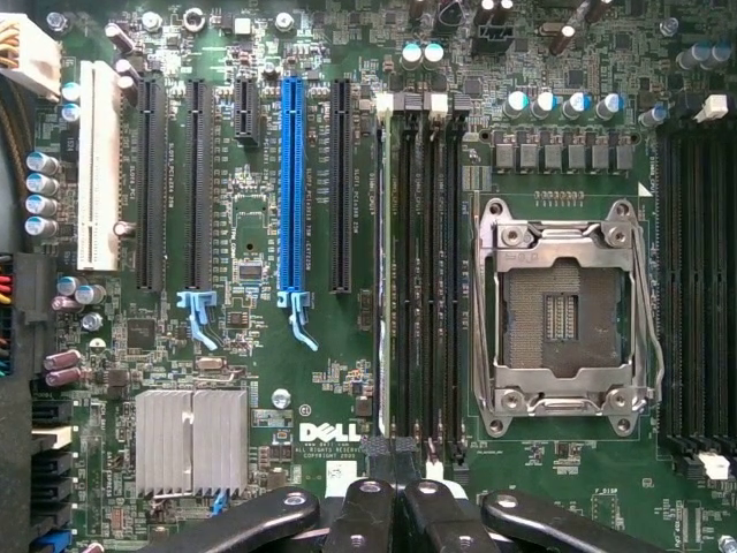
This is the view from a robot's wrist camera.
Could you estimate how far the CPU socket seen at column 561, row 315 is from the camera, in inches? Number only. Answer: 7.8
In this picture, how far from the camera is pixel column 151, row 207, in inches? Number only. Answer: 7.5
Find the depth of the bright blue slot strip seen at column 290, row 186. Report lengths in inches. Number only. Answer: 7.6
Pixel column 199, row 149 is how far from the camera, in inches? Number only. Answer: 7.6
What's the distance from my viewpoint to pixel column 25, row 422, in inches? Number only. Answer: 6.7
